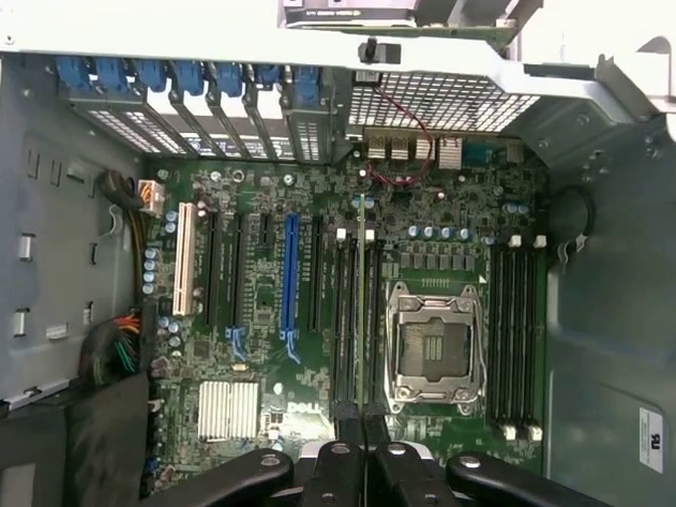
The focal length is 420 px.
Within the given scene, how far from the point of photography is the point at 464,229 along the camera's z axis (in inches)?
13.09

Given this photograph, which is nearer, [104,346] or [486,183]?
[104,346]

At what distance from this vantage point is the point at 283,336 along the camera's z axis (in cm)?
32.2

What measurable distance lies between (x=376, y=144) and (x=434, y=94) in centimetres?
8.0

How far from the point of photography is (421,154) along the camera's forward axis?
0.314m

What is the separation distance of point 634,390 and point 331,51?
0.248m

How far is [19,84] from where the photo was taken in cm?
20.4

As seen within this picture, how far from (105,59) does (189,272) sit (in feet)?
0.520

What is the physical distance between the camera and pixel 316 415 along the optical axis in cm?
32.8

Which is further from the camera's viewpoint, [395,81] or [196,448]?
[196,448]

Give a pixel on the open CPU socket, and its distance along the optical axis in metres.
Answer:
(435, 343), 0.332 metres

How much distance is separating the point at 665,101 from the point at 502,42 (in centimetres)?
13.2

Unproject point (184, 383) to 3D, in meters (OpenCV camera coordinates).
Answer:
(-0.120, 0.101, 0.327)

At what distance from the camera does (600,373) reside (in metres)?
0.271

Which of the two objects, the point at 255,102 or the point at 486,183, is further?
the point at 486,183

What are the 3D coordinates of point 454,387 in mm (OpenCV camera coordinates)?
(92, 105, 329)

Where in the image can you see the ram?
[360,307]

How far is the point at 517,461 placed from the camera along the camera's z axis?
1.085 ft

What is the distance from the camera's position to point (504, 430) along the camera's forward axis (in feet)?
1.043
